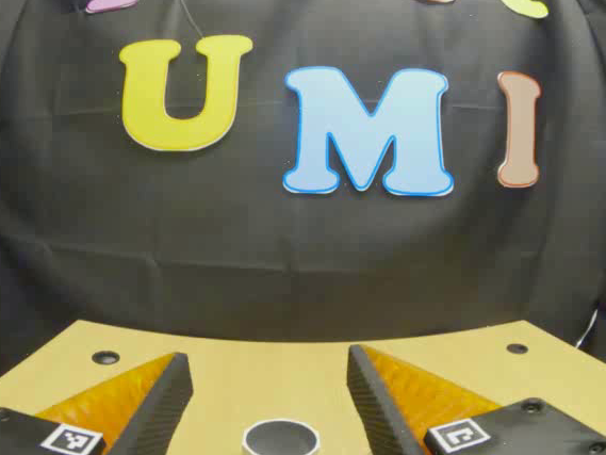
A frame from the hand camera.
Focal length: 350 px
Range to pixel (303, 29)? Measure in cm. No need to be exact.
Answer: Roughly 57 centimeters.
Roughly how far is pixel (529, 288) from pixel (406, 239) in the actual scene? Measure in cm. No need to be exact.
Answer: The distance is about 37 centimeters.
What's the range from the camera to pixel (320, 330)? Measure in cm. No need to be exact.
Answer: Close to 65 centimeters.
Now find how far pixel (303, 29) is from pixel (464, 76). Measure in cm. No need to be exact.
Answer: Approximately 35 centimeters.
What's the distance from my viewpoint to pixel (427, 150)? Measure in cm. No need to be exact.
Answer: It's 60 centimeters away.
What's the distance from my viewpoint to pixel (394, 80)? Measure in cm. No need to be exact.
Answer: It's about 58 centimeters away.
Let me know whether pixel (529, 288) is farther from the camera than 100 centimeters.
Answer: No.
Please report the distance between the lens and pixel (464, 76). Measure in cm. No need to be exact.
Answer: Approximately 59 centimeters.
